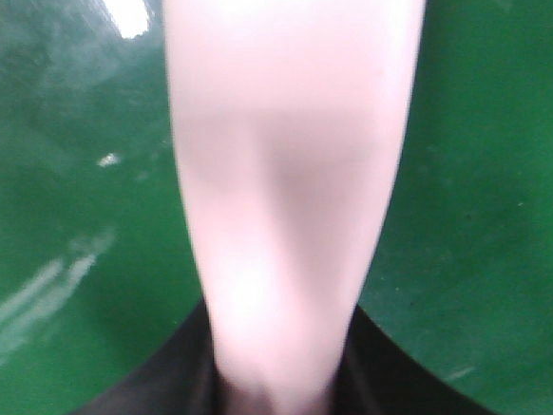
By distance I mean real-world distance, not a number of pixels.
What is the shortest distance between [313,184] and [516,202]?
0.314 feet

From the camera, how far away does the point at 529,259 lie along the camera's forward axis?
0.512 feet

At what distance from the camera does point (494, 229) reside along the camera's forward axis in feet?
0.497

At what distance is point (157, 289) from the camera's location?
0.156 meters

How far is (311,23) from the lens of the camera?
73 millimetres

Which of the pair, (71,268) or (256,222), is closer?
(256,222)

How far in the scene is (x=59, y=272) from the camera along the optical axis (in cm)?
15.2

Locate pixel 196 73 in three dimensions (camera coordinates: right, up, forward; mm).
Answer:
(-14, 23, 82)

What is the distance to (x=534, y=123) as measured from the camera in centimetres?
14.0

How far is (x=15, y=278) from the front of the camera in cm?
15.2

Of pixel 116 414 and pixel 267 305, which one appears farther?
pixel 267 305

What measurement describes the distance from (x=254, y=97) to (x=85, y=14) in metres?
0.074

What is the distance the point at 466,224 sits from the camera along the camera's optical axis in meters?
0.151

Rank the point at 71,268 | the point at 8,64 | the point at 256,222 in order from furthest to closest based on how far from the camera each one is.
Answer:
the point at 71,268 > the point at 8,64 > the point at 256,222

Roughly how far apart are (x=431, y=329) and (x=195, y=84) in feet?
0.409

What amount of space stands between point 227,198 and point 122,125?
0.066 m

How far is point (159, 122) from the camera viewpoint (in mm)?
136

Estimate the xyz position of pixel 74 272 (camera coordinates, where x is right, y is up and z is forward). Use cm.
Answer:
(-6.5, -2.1, 15.2)

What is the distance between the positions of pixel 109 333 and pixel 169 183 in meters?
0.058

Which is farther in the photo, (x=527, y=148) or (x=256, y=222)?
(x=527, y=148)

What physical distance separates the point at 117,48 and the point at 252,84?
0.068 m

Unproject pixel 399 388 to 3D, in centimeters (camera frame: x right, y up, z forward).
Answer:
(1.8, -2.7, 7.1)

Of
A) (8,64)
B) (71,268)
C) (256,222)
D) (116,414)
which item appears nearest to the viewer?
(116,414)
